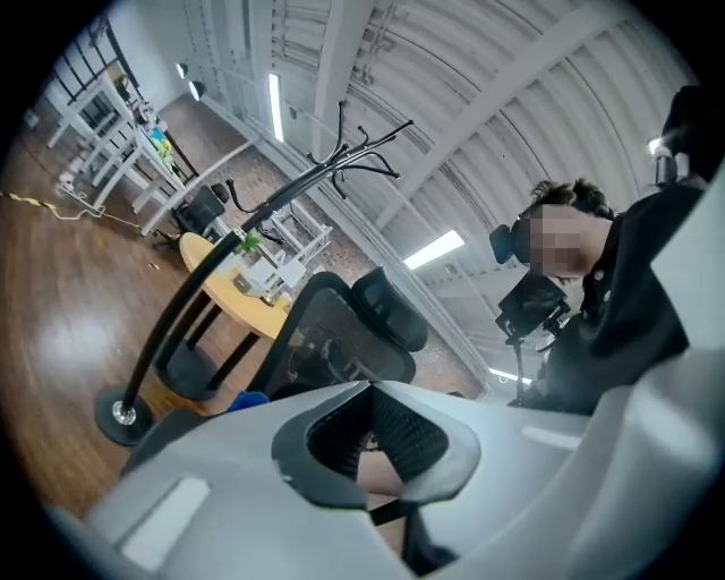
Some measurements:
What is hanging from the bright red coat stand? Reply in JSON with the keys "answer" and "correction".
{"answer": "Nothing is clearly seen hanging from its hooks", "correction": "The coat stand is black, not bright red"}

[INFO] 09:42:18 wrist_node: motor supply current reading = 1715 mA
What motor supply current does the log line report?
1715 mA

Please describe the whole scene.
This is a tilted fisheye view of a room with a wooden floor and a pale, ribbed ceiling with bright strip lights. A black coat stand, a round-edged wooden table and a black mesh office chair stand in the middle, with white furniture further back. On the right is a person in dark clothing whose face is pixelated, and a pale gripper-like device fills the bottom.

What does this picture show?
A wide-angle, tilted view of an office or workshop space, with a person in dark clothes on the right and a pale device in the foreground.

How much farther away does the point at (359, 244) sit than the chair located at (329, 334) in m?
2.76 metres.

